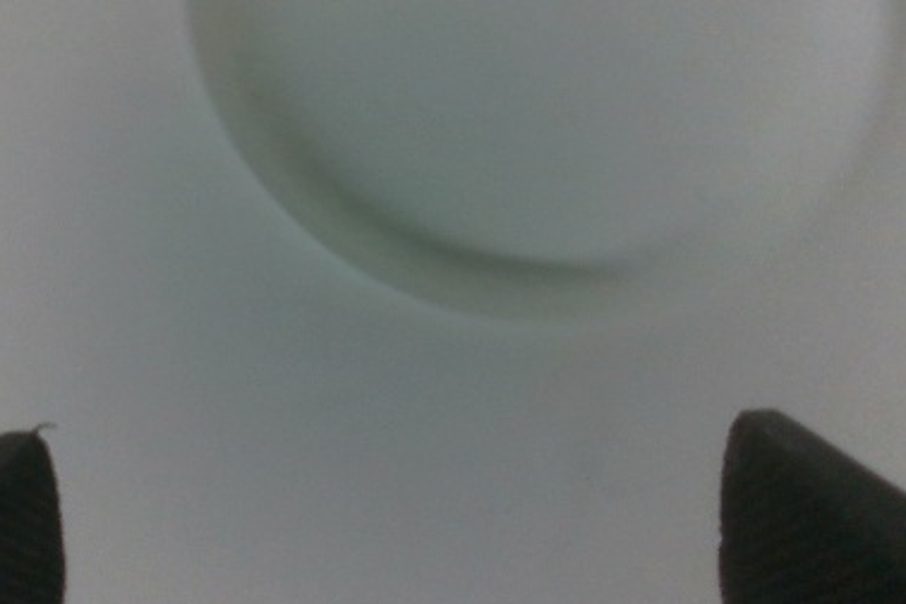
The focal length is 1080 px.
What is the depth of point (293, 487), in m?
0.286
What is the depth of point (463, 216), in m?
0.297
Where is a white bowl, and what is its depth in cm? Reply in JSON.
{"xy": [538, 29], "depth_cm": 30.4}
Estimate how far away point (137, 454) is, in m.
0.285
